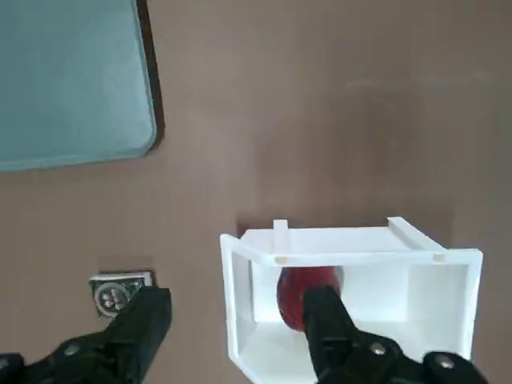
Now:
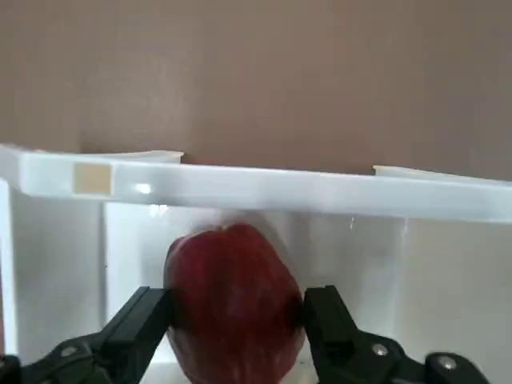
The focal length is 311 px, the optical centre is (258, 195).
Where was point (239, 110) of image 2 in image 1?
[313, 196]
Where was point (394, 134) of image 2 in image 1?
[397, 199]
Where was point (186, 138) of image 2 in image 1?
[287, 212]
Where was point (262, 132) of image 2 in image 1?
[325, 205]
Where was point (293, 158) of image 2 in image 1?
[342, 216]
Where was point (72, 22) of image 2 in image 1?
[231, 164]
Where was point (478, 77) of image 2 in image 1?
[445, 164]
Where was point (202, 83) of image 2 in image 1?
[293, 185]
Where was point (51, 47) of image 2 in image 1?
[222, 177]
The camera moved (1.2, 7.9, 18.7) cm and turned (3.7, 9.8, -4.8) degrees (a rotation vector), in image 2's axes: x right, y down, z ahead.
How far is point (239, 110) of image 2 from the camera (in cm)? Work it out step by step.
Match in image 1: (313, 196)
Lens distortion: small
With the camera's turn undone = (313, 196) rotated by (-3.7, -9.8, 4.8) degrees = (258, 218)
Shift in y = 218 - 110 = 108 px
Pixels from centre = 218 - 195 = 23 px
Depth = (focal length * move down - pixels from centre * move ahead) / shift = (311 * 7.9 - 23 * 18.7) / 108 = (2456.9 - 430.1) / 108 = 2026.8 / 108 = 18.8 cm
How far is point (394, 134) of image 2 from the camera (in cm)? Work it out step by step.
Match in image 1: (397, 199)
Lens distortion: small
With the camera's turn undone = (397, 199) rotated by (-3.7, -9.8, 4.8) degrees = (336, 227)
Shift in y = 227 - 134 = 93 px
Pixels from centre = 227 - 195 = 32 px
Depth = (focal length * move down - pixels from centre * move ahead) / shift = (311 * 7.9 - 32 * 18.7) / 93 = (2456.9 - 598.4) / 93 = 1858.5 / 93 = 20.0 cm
